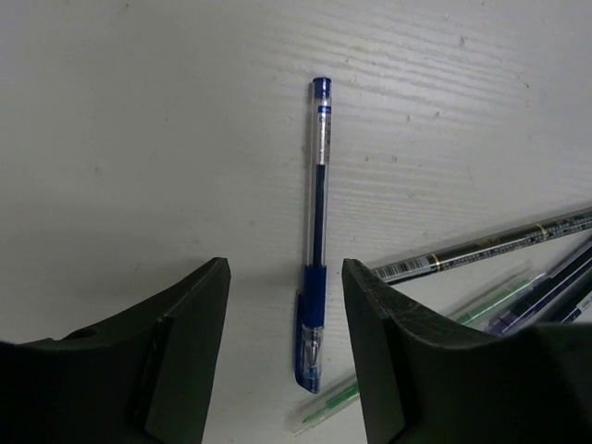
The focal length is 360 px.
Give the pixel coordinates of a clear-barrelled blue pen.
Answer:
(316, 222)

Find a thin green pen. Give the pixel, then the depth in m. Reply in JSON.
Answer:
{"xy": [343, 398], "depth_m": 0.187}

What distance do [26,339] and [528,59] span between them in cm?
26.8

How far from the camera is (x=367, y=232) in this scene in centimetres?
17.5

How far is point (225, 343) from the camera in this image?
175 millimetres

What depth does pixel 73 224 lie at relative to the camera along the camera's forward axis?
157mm

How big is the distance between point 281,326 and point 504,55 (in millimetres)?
167

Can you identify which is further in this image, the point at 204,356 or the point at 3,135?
the point at 3,135

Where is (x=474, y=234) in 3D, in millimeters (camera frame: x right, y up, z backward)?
(89, -4, -182)

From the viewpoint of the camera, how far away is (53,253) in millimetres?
158

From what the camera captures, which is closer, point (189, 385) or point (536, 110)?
point (189, 385)

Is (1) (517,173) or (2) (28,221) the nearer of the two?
(2) (28,221)

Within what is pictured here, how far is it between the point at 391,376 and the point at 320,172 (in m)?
0.11

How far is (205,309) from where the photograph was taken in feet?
0.36

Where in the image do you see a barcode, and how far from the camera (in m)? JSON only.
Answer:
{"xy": [406, 269], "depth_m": 0.174}

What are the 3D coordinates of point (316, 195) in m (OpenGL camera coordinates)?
(0.008, 0.014, -0.166)

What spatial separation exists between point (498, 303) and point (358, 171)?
103mm

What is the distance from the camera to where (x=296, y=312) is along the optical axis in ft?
0.58

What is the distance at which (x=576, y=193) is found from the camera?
186mm

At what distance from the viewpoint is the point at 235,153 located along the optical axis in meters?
0.16
